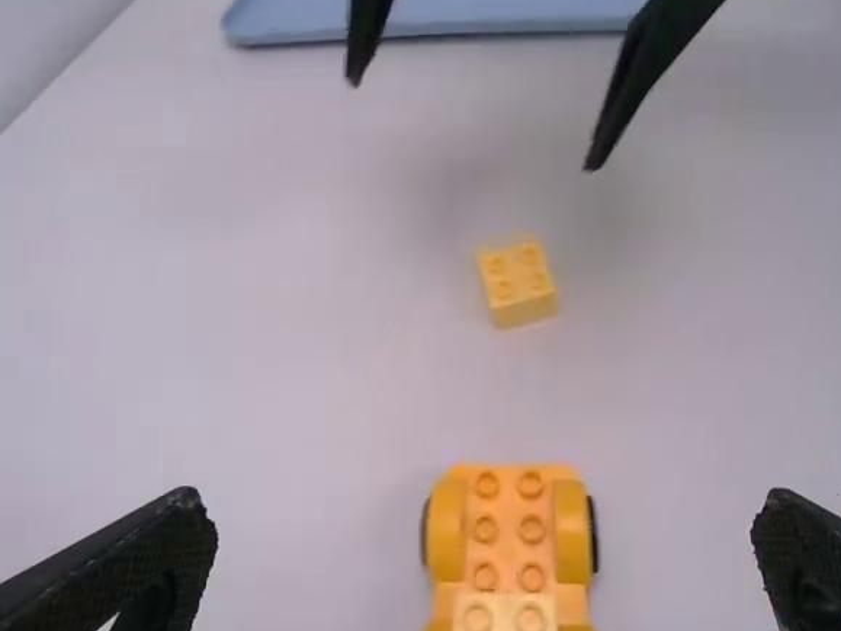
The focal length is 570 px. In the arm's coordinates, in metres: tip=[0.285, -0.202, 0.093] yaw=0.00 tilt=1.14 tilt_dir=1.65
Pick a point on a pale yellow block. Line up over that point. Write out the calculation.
Pale yellow block: at (496, 625)
Going straight down, the gripper lands at: (534, 625)
Error right in the picture ~ -0.012 m
Error up in the picture ~ 0.001 m
Picture right, in the arm's axes = (cos(yaw), sin(yaw)) = (cos(0.00), sin(0.00)) = (1.000, 0.000)
Picture up, in the arm's axes = (-sin(yaw), cos(yaw)) = (0.000, 1.000)
Move = error right * picture right + error up * picture up = -0.012 * (1.000, 0.000) + 0.001 * (0.000, 1.000) = (-0.012, 0.001) m
Target = tip + move = (0.285, -0.202) + (-0.012, 0.001) = (0.273, -0.201) m
Length of the move = sqrt((-0.012)**2 + 0.001**2) = 0.012 m
Lined up already (within 0.02 m)? 0.012 < 0.02, so yes
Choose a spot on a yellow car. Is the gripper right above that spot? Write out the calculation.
Yellow car: at (509, 534)
Going straight down, the gripper lands at: (534, 625)
Error right in the picture ~ -0.009 m
Error up in the picture ~ 0.032 m
Picture right, in the arm's axes = (cos(yaw), sin(yaw)) = (cos(0.00), sin(0.00)) = (1.000, 0.000)
Picture up, in the arm's axes = (-sin(yaw), cos(yaw)) = (0.000, 1.000)
Move = error right * picture right + error up * picture up = -0.009 * (1.000, 0.000) + 0.032 * (0.000, 1.000) = (-0.009, 0.032) m
Target = tip + move = (0.285, -0.202) + (-0.009, 0.032) = (0.276, -0.170) m
Length of the move = sqrt((-0.009)**2 + 0.032**2) = 0.033 m
Lined up (within 0.02 m)? 0.033 >= 0.02, so no
